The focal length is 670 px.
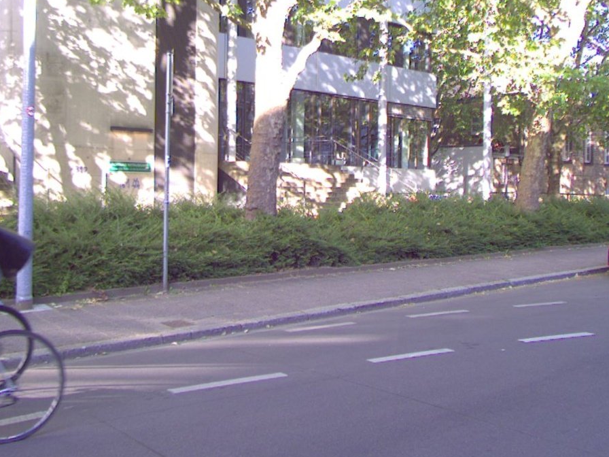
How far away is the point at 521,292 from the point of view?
10.9 metres

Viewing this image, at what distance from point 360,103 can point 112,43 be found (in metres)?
21.5

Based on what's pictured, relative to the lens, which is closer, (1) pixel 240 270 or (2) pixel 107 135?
(1) pixel 240 270

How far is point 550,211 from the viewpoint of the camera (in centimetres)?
1762

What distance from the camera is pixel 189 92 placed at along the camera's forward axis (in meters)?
18.9

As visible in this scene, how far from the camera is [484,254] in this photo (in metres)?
14.9

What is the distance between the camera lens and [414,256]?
1361 centimetres

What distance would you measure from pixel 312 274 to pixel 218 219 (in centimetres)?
177

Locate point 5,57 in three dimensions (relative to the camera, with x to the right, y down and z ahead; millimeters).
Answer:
(-7340, -4019, 15855)

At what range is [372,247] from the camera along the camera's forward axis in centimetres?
1274

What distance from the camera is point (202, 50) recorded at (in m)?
19.1

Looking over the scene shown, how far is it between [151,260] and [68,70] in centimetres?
911

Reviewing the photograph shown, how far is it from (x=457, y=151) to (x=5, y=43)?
33738 mm

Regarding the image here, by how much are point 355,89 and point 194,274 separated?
22.2m

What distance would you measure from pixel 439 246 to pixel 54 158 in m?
9.43

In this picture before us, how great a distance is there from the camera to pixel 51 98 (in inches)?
636

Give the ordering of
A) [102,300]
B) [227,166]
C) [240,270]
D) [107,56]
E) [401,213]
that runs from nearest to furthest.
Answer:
[102,300] → [240,270] → [401,213] → [107,56] → [227,166]

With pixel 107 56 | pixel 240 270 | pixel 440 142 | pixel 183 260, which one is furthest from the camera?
pixel 440 142

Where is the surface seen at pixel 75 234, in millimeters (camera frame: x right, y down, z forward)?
(-3164, 86, 9106)

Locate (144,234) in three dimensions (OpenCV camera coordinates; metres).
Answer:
(-2.36, 0.09, 9.83)

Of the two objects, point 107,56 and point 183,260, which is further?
point 107,56

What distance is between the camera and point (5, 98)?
15882 mm
